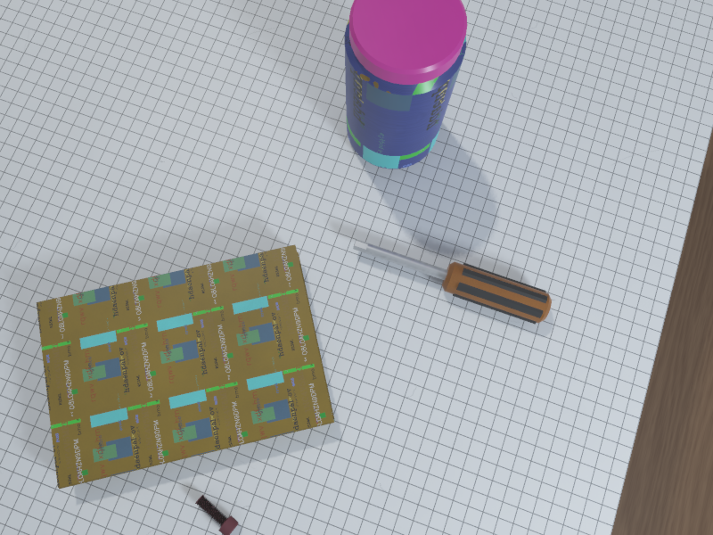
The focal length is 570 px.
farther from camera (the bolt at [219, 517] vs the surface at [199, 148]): The surface at [199, 148].
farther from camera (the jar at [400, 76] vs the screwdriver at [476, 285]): The screwdriver.
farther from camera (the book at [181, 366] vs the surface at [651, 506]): The surface at [651, 506].
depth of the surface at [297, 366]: 40.8 centimetres.
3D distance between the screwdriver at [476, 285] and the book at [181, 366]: 22.2 centimetres.
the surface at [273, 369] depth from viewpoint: 40.7 centimetres.
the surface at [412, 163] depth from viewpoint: 45.6 centimetres.
